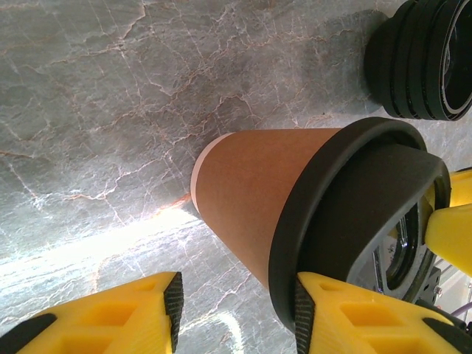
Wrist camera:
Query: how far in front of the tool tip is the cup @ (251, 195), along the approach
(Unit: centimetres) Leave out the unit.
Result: 2.3
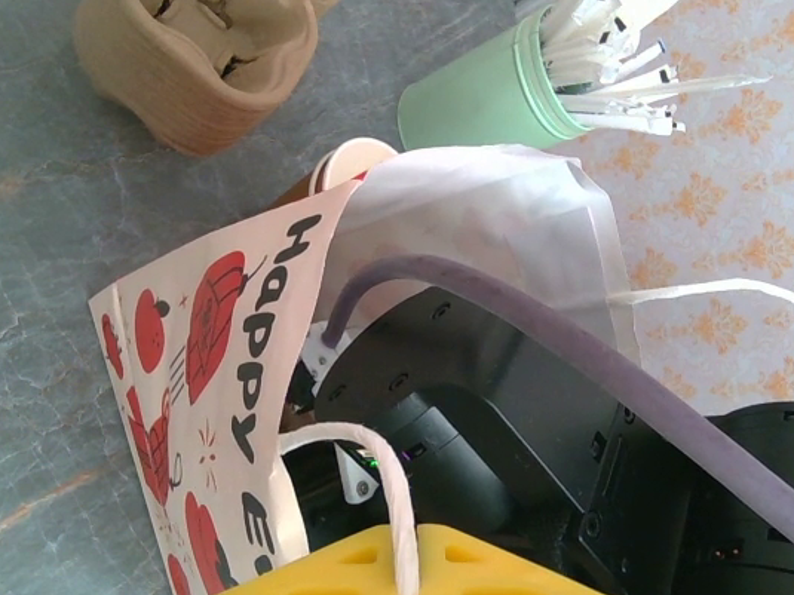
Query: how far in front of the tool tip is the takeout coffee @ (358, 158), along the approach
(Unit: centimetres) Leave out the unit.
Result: 31.0
